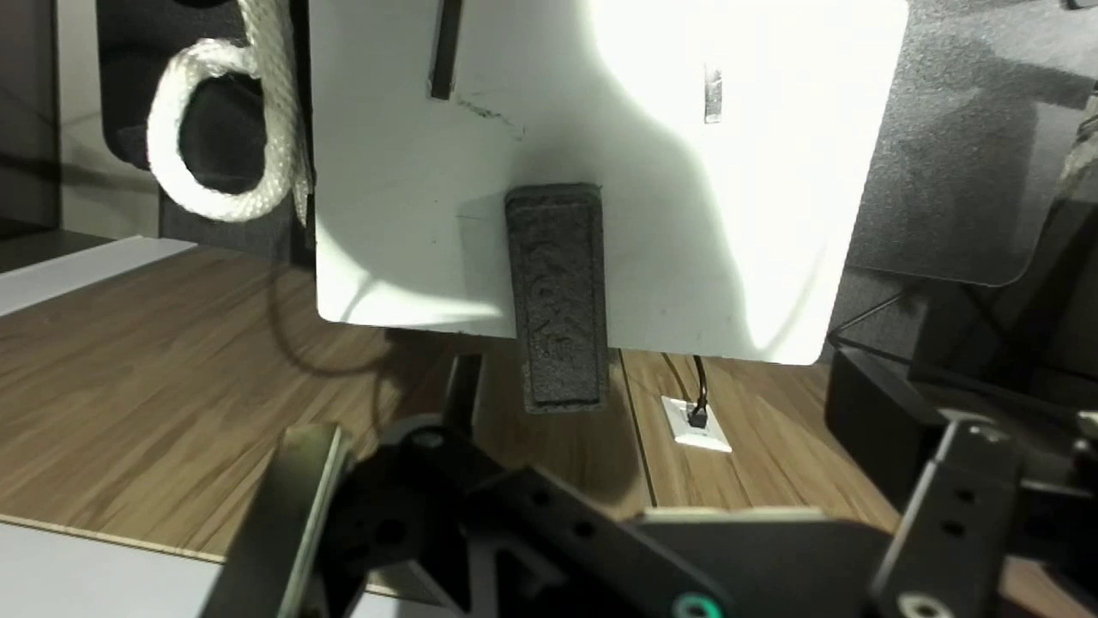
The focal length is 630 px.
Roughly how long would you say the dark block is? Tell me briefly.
Roughly 127 millimetres.
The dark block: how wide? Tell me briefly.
Best guess: 48 millimetres.
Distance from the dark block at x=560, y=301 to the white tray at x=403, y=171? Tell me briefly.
Around 113 millimetres.
